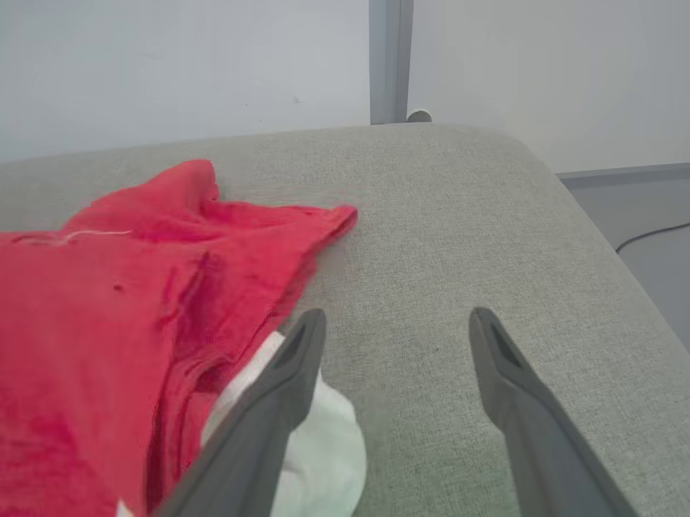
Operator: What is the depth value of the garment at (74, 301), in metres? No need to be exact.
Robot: The depth is 0.18 m.
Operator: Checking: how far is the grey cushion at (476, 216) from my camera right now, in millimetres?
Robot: I'd estimate 250 mm.
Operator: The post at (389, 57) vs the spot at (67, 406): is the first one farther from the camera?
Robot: Yes
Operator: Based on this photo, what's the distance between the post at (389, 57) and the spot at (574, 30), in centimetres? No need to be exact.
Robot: approx 28 cm
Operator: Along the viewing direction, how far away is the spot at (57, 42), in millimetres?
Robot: The depth is 387 mm.
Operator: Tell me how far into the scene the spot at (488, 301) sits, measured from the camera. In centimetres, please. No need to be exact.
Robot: 20 cm.
